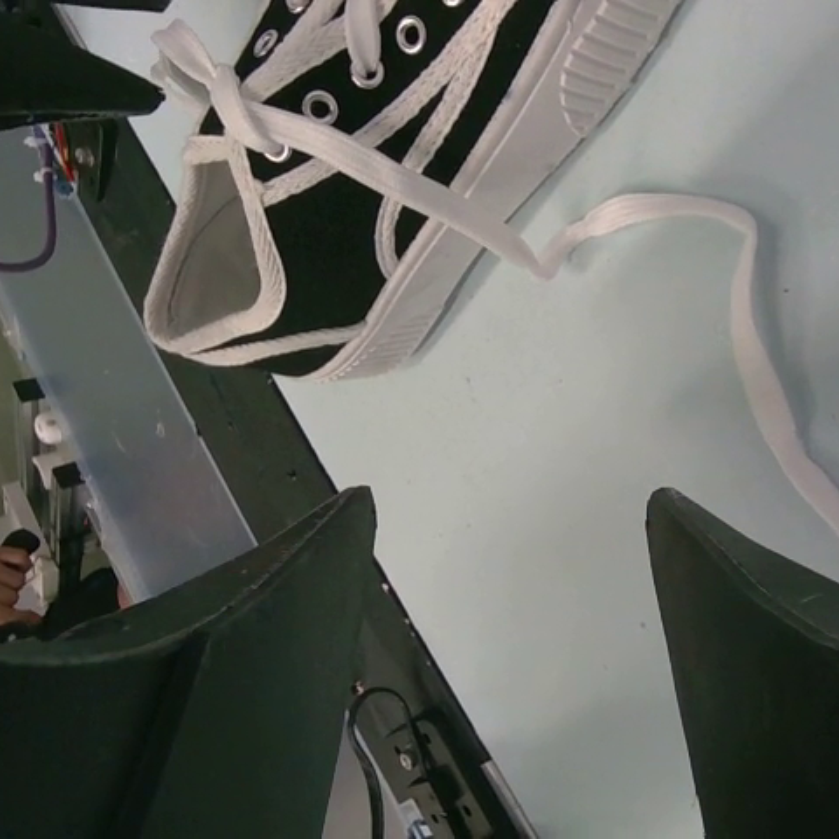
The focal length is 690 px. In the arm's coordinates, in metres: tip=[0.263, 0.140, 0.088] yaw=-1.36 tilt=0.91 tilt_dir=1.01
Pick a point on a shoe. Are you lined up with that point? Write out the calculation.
Shoe: at (373, 138)
Spot straight below the gripper: (688, 421)
Error right in the picture ≈ -0.064 m
Error up in the picture ≈ 0.078 m
Picture right, in the arm's axes = (cos(yaw), sin(yaw)) = (cos(-1.36), sin(-1.36)) = (0.209, -0.978)
Picture up, in the arm's axes = (-sin(yaw), cos(yaw)) = (0.978, 0.209)
Move = error right × picture right + error up × picture up = -0.064 × (0.209, -0.978) + 0.078 × (0.978, 0.209) = (0.063, 0.079) m
New position = tip + move = (0.263, 0.140) + (0.063, 0.079) = (0.326, 0.219) m
Distance to move = √(0.063² + 0.079²) = 0.101 m
Lined up (within 0.02 m)? 0.101 ≥ 0.02, so no
